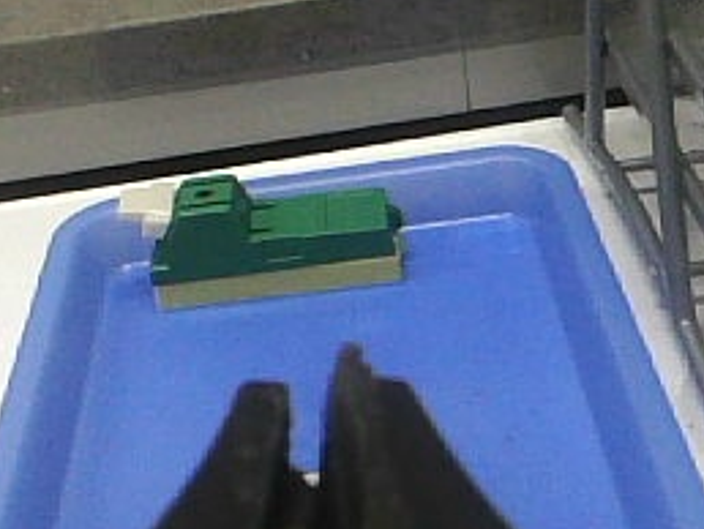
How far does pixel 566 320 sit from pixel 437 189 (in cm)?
11.5

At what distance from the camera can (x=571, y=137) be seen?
28.77 inches

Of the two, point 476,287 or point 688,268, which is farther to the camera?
point 476,287

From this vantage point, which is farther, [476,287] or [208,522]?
[476,287]

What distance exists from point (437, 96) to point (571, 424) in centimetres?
27.8

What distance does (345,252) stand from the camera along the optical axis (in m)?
0.625

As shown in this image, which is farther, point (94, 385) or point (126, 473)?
point (94, 385)

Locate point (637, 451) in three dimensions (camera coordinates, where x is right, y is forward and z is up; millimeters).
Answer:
(102, 486, -66)

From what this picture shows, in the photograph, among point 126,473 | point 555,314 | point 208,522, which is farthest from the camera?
point 555,314

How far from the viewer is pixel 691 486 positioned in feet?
1.503

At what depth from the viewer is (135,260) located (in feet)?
2.192

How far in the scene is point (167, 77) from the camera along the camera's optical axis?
73.3 centimetres

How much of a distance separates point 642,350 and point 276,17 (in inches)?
11.75

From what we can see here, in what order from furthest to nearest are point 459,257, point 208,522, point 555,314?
point 459,257 > point 555,314 > point 208,522

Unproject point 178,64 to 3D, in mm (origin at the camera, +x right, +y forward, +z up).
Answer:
(-95, 729, 110)

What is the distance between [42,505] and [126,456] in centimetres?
4.4

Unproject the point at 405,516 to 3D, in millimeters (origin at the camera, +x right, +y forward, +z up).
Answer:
(4, 93, -17)

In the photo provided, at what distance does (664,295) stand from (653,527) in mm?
140

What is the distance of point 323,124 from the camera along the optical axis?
762mm

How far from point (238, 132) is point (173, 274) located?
155 millimetres

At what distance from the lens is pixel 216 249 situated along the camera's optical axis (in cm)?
62.2

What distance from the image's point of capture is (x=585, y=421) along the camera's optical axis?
533 millimetres

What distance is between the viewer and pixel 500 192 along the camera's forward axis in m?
0.666
